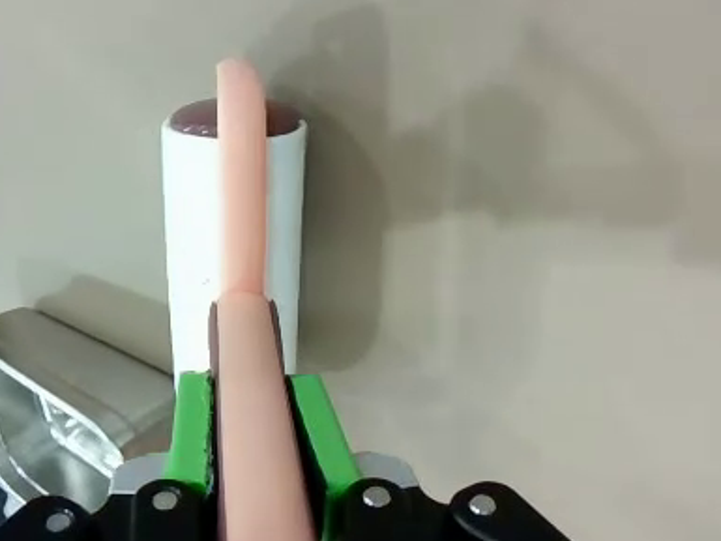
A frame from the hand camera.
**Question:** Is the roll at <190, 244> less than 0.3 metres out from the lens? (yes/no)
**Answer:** Yes

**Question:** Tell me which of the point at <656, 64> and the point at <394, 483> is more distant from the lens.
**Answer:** The point at <656, 64>

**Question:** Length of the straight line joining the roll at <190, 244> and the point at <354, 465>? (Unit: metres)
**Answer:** Roughly 0.088 metres

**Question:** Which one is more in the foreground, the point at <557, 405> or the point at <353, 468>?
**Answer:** The point at <353, 468>

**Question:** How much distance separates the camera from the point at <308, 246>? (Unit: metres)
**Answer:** Roughly 0.235 metres

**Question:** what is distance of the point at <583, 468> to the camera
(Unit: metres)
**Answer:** Roughly 0.209 metres

